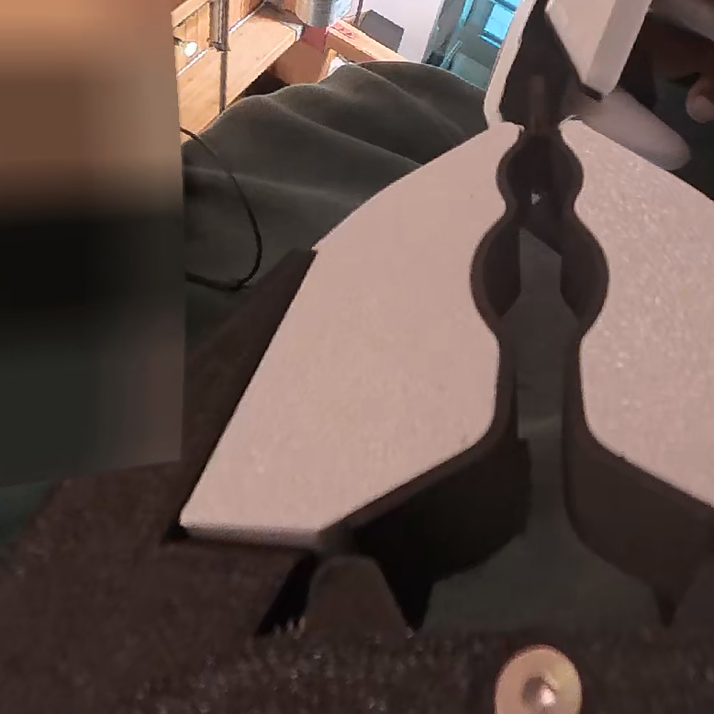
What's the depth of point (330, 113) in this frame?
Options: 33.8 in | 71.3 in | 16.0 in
16.0 in
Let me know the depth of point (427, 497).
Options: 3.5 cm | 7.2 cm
7.2 cm
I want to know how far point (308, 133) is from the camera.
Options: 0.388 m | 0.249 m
0.388 m
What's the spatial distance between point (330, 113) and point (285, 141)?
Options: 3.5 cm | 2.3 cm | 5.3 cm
3.5 cm
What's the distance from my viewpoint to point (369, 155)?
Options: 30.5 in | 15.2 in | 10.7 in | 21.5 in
15.2 in
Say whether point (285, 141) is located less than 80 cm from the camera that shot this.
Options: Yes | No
Yes
